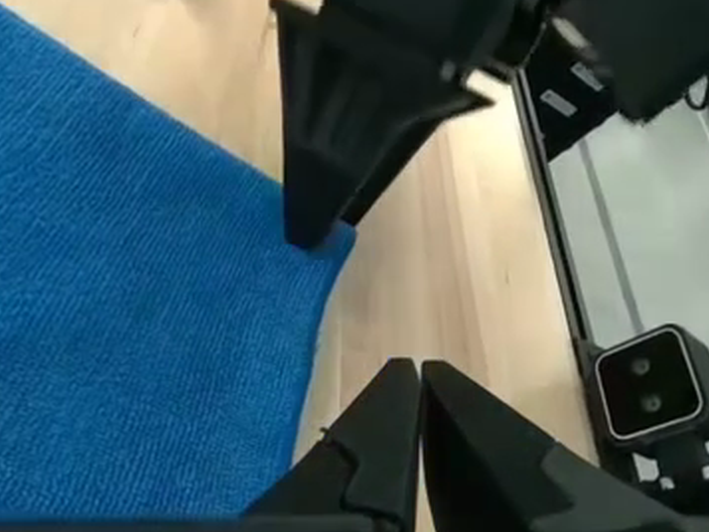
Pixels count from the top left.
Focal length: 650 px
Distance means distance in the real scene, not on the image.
How far do you reckon the point at column 78, row 167 is from the point at column 469, row 405?
Answer:
Roughly 15.9 centimetres
Could you work out the distance between the point at column 525, row 135 and the point at column 694, row 497?
Answer:
Roughly 24.0 centimetres
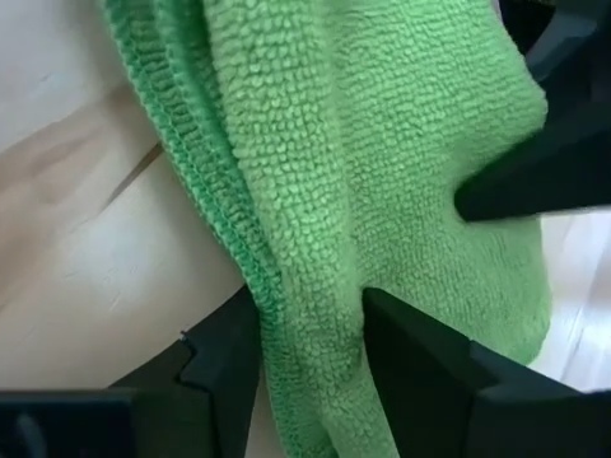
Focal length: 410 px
How far do you reckon the point at column 433, row 275 is from the point at column 15, row 430?
Answer:
Roughly 10.4 centimetres
Could you work out the distance between the point at column 526, row 312 and the point at column 210, row 82?
Answer:
Roughly 11.7 centimetres
